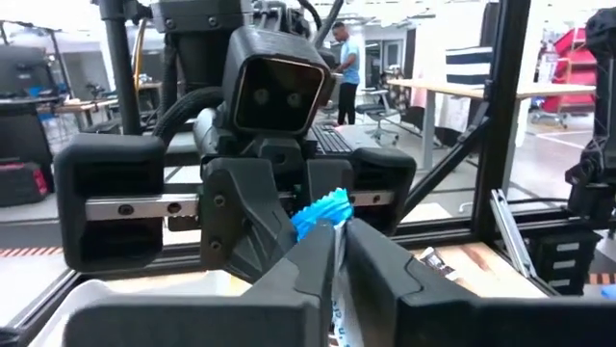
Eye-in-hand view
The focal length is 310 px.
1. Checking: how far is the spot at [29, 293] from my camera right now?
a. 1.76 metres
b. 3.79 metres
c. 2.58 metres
a.
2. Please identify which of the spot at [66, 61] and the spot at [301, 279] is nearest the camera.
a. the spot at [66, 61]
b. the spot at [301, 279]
b.
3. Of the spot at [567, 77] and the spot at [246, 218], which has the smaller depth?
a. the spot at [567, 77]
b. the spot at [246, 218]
b.
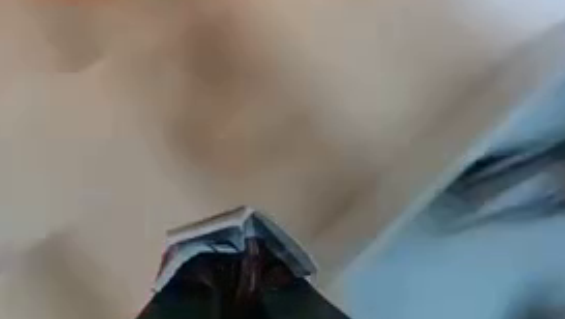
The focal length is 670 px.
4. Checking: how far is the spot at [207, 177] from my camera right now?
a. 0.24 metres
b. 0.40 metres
a.
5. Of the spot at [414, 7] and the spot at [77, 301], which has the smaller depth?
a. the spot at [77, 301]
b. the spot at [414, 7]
a.
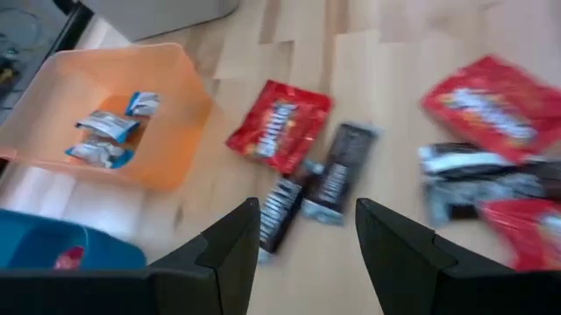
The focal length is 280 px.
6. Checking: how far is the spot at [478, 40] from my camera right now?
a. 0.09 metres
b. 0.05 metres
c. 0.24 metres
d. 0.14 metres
c.
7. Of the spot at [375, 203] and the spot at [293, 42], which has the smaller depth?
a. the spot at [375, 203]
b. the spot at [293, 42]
a.
